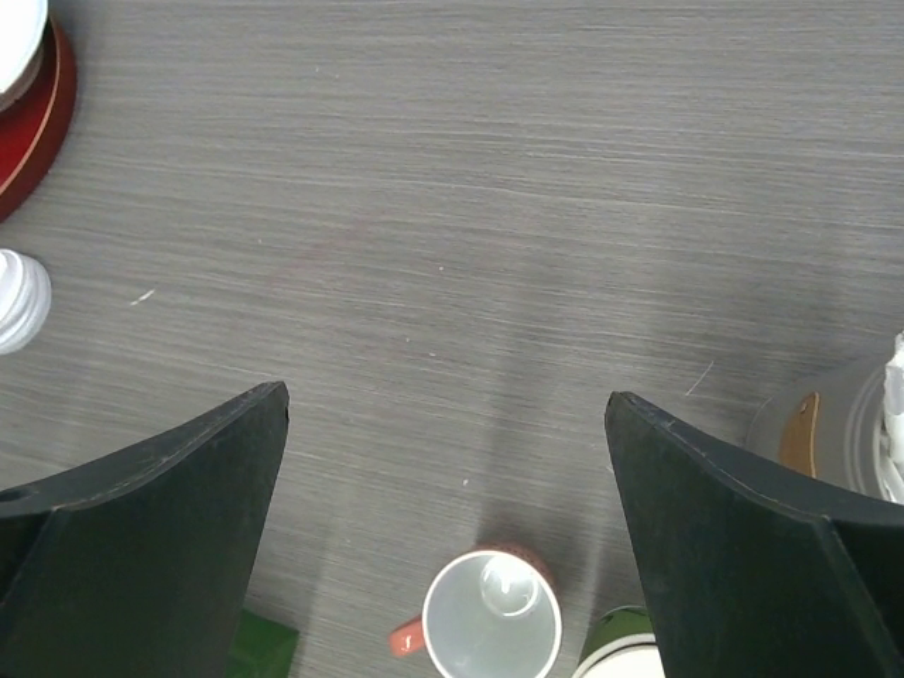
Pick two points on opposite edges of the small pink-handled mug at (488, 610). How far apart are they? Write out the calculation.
Physical size ≈ 6.7 cm
Edges: (423, 610), (560, 610)
Size in the image = 560 − 423 = 137 px
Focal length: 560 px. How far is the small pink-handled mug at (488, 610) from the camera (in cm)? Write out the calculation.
Distance from the camera = focal length × physical size / size in the image = 560 × 6.7 / 137 = 27.4 cm
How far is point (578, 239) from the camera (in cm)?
39.0
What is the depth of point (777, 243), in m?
0.361
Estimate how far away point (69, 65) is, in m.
0.516
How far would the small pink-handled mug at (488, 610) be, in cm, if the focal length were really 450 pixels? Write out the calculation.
Distance from the camera = focal length × physical size / size in the image = 450 × 6.7 / 137 = 22.0 cm
